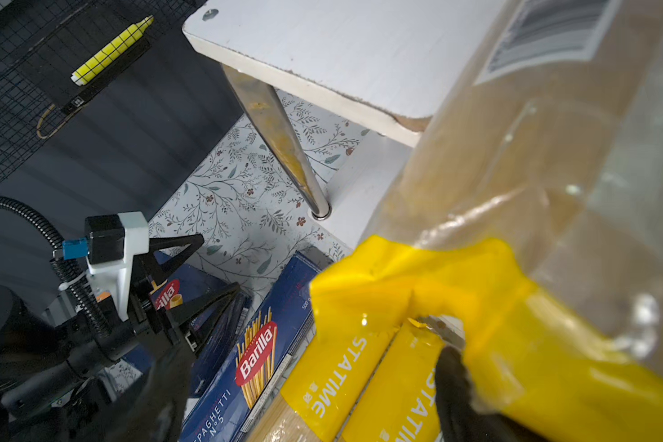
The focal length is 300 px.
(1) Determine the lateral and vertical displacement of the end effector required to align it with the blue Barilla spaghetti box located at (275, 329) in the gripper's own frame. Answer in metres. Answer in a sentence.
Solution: Shift 0.046 m left and 0.250 m down.
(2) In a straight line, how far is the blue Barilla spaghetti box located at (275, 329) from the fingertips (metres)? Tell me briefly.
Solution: About 0.338 m straight-line.
